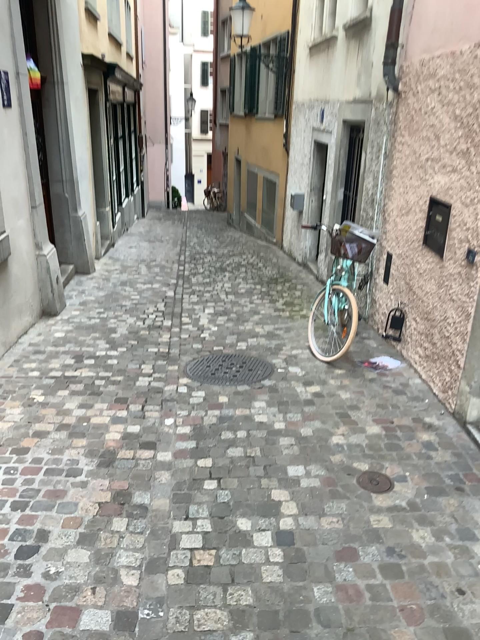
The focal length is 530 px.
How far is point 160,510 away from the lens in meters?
2.48

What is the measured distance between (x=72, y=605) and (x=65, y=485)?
2.51 feet

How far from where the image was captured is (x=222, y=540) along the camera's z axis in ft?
7.55

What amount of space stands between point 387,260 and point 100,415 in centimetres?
288

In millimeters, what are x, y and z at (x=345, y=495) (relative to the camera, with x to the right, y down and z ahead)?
(521, 895, 2619)

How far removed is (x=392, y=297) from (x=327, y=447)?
2.04 m

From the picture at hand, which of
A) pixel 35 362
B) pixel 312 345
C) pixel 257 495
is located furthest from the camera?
pixel 312 345

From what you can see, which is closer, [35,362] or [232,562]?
[232,562]

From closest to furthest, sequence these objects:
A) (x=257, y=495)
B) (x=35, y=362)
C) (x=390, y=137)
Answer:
(x=257, y=495) < (x=35, y=362) < (x=390, y=137)

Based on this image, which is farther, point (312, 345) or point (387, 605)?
point (312, 345)

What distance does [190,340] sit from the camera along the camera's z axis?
4.72 meters

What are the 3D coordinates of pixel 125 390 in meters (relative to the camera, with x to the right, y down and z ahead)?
(-0.79, 0.54, 3.71)

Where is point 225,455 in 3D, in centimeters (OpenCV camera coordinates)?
(-8, 79, 297)

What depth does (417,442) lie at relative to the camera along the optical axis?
308 cm

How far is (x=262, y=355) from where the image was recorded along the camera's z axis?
4438mm

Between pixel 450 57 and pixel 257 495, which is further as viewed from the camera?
pixel 450 57

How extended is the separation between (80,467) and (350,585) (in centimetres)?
146

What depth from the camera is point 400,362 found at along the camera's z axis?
424 centimetres

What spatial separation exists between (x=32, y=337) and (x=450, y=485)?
11.3 ft

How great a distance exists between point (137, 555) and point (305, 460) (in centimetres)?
109

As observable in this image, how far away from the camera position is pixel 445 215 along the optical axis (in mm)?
3580

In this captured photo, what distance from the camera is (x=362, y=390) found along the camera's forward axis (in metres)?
3.77

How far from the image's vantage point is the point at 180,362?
4258 mm
